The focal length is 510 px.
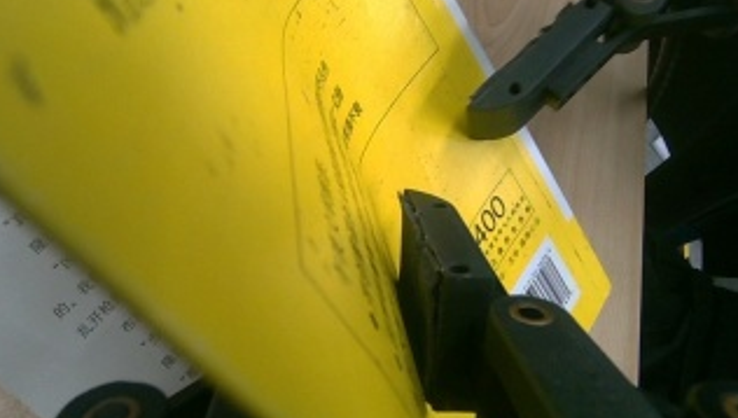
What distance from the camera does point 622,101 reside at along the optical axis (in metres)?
0.38

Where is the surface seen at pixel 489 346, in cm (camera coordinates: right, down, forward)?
(1.7, 1.9, 7.3)

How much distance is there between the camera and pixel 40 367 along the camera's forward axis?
124mm

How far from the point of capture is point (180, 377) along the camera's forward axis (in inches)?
5.45

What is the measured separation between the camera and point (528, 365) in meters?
0.06

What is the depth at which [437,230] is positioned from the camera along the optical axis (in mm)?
92

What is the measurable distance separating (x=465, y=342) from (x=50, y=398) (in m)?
0.11

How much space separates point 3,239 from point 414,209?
4.52 inches

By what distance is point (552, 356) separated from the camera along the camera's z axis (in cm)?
6.4

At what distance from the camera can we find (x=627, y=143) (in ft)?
1.16

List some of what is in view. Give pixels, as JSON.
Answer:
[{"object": "lifted yellow cover", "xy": [213, 159]}]

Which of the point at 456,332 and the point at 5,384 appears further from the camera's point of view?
the point at 5,384

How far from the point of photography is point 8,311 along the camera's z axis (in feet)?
0.41

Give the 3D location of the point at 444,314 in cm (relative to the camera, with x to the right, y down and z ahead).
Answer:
(1.1, 1.6, 7.9)

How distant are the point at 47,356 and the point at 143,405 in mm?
89

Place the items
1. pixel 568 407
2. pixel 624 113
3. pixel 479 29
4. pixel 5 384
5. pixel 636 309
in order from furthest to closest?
pixel 624 113
pixel 479 29
pixel 636 309
pixel 5 384
pixel 568 407

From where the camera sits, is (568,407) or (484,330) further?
(484,330)
